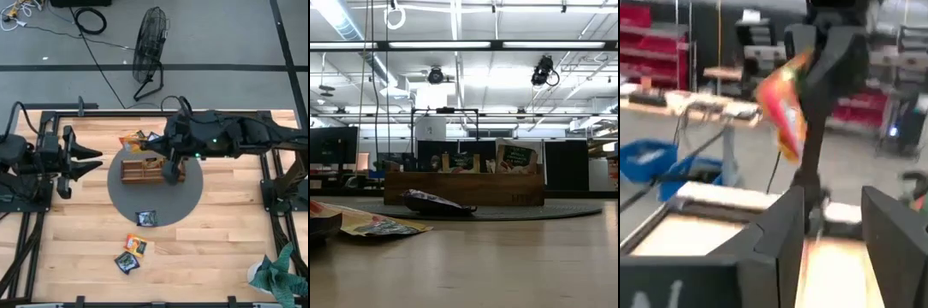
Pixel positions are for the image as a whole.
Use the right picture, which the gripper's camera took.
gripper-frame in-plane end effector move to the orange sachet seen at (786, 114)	Left by 0.02 m and up by 0.02 m
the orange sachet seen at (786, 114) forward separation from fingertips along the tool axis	0.07 m
